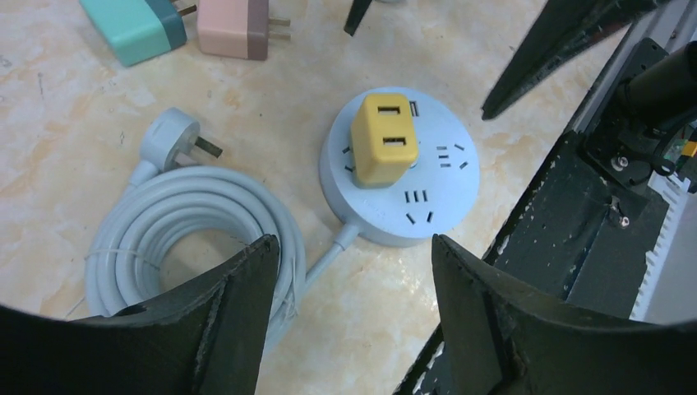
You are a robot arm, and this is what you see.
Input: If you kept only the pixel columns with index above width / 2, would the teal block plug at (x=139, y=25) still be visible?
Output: No
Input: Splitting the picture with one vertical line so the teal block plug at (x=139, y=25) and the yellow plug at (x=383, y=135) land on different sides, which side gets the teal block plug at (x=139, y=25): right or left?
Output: Left
